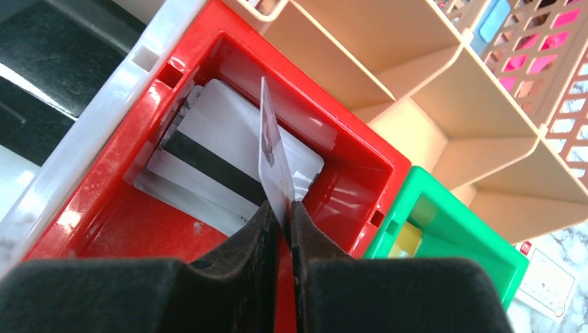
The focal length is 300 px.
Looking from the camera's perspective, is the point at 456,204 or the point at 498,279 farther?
the point at 498,279

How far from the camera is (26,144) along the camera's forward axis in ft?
0.472

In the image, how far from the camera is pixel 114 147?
103mm

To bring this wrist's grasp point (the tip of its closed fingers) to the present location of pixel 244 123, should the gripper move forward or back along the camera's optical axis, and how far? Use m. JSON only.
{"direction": "forward", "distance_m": 0.027}

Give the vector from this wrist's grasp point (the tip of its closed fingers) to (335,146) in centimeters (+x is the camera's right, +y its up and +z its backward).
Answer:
(2.7, 3.1, -1.5)

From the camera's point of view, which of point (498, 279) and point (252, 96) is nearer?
point (252, 96)

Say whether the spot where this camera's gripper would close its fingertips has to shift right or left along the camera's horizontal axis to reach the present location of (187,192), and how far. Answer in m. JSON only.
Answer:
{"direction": "left", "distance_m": 0.057}

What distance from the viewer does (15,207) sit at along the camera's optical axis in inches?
3.77

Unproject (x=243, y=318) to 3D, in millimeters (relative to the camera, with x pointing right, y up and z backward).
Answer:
(-11, -33, -65)

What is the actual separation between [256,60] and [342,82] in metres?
0.069

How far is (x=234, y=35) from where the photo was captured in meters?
0.115

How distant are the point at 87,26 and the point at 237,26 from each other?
0.084m

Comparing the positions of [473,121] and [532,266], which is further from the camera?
[532,266]

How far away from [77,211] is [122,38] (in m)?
0.095

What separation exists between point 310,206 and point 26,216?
13.8cm

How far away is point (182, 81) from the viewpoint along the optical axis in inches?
4.31

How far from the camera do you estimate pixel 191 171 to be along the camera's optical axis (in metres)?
0.167

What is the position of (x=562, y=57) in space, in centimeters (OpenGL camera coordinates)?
(17.1, 7.1, -19.1)

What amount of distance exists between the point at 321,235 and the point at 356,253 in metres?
0.057

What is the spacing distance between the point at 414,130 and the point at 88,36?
0.664 ft

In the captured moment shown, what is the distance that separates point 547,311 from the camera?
292 mm

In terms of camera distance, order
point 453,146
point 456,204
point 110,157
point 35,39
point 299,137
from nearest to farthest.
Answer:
point 110,157
point 35,39
point 456,204
point 299,137
point 453,146

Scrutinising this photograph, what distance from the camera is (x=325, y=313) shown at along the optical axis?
3.2 cm

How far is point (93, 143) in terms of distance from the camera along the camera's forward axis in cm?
10.2

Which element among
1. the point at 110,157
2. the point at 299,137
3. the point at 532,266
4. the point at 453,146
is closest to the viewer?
the point at 110,157

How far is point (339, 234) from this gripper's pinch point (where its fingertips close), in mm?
33

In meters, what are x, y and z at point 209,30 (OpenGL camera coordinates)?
(-0.032, 0.052, -0.112)
